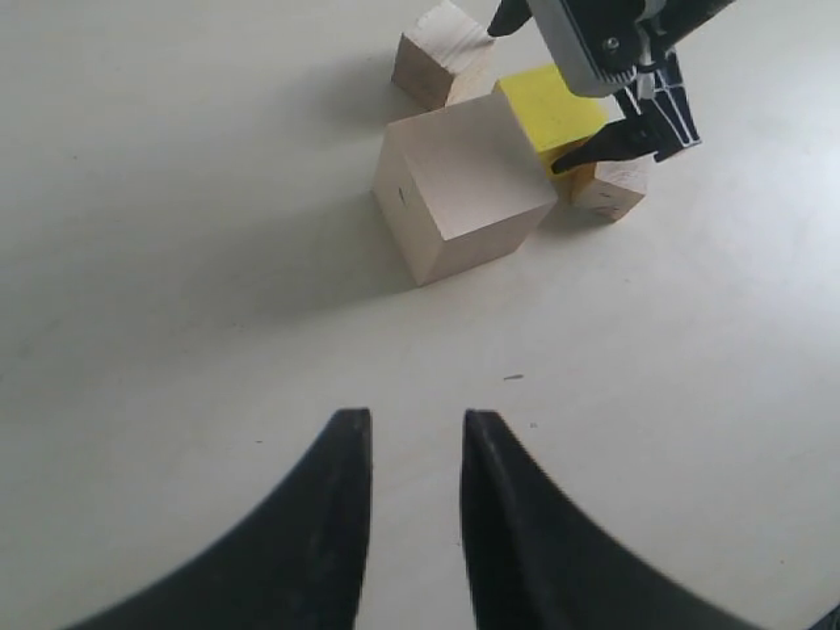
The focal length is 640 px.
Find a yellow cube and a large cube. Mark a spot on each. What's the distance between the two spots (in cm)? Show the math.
Yellow cube: at (558, 118), depth ≈ 42.5 cm
Large cube: at (462, 187), depth ≈ 37.3 cm
Offset across the image ≈ 8.5 cm
Depth offset = 42.5 − 37.3 = 5.2 cm
Total distance = √(offset across the image² + depth offset²) = √(8.5² + 5.2²) = 10.0 cm
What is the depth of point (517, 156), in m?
0.387
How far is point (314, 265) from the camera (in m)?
0.425
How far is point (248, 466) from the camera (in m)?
0.374
